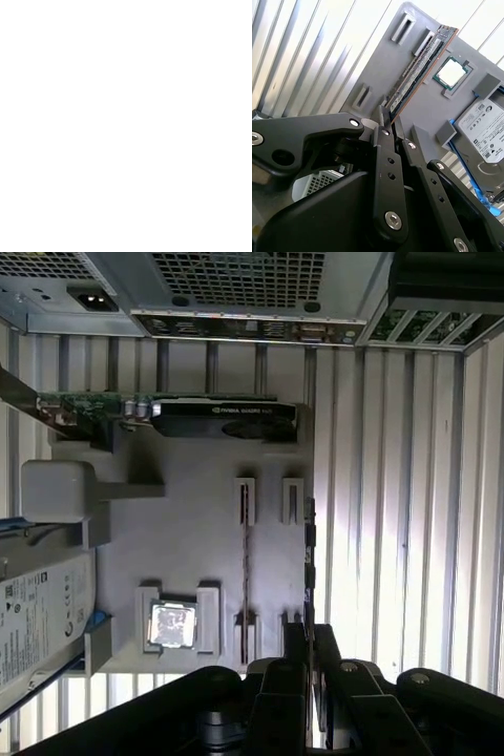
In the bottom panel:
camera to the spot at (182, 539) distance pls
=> 0.330 m.
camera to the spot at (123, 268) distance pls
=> 0.223 m.
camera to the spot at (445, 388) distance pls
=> 0.317 m.
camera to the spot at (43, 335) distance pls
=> 0.336 m.
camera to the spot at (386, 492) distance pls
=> 0.324 m.
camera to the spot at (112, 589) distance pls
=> 0.336 m.
